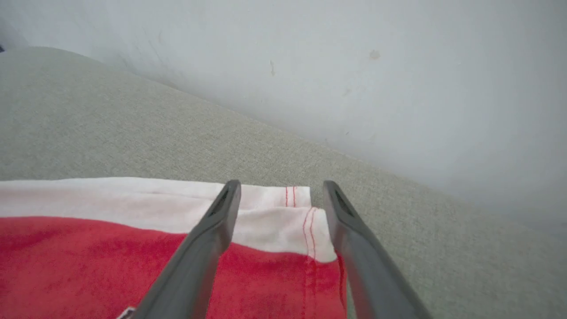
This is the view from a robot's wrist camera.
Question: Find the distance between pixel x=378, y=136 and pixel x=423, y=235. (Unit: m) Reply in plain English.
Answer: roughly 0.143 meters

Question: How much more remote from the camera is pixel x=378, y=136 than pixel x=494, y=271 in m? Reply in plain English.
Answer: Something like 0.126 meters.

Question: Estimate depth: pixel x=398, y=251. (Unit: m) Reply in plain English.
Answer: That's 0.155 meters.

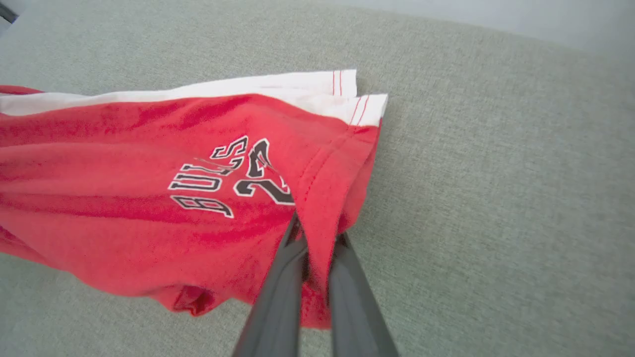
Question: Find the distance between pixel x=514, y=18 and pixel x=149, y=87. (Unit: m) Reply in plain English.
Answer: roughly 0.394 meters

Question: How much more remote from the camera is pixel x=426, y=32 than pixel x=523, y=316 in m? Reply in plain English.
Answer: Something like 0.087 meters.

Question: Estimate depth: pixel x=393, y=78. (Unit: m) Reply in plain English.
Answer: That's 0.196 meters.

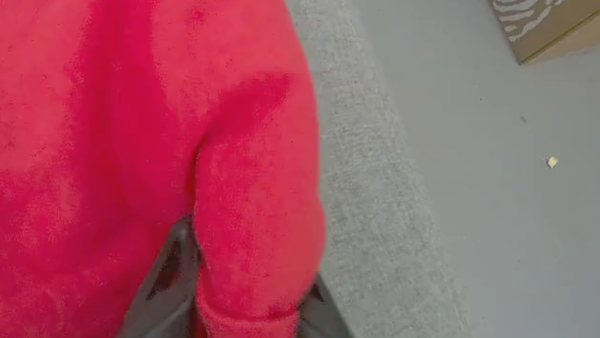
Question: Find the distance between pixel x=577, y=261 and pixel x=537, y=253. (Unit: m) Reply in plain English.
Answer: roughly 0.048 meters

Question: Estimate depth: pixel x=551, y=219. (Unit: m) Reply in plain English.
Answer: That's 0.559 meters.

